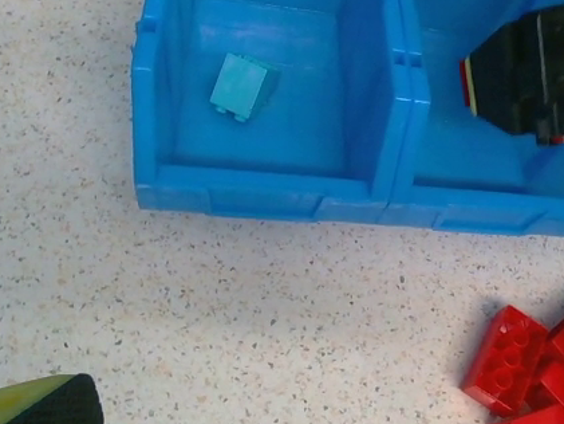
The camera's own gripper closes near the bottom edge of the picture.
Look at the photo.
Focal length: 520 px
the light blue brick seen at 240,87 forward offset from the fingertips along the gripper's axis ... 30.8 centimeters
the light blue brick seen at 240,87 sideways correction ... Left 8.0 centimeters
